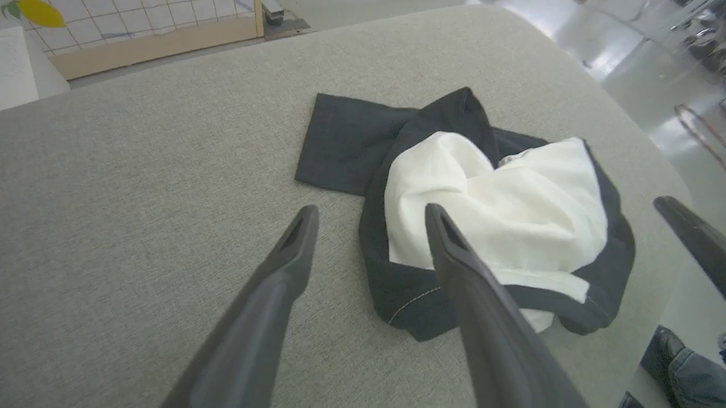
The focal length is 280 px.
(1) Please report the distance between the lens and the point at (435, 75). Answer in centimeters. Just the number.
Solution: 32.6
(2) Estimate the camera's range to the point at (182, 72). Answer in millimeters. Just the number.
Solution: 238
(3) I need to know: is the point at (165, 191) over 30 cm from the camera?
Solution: no
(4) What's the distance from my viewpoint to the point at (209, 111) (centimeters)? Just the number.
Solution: 22.5
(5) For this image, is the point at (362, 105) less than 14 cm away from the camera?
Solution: no
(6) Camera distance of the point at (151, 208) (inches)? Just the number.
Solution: 7.1
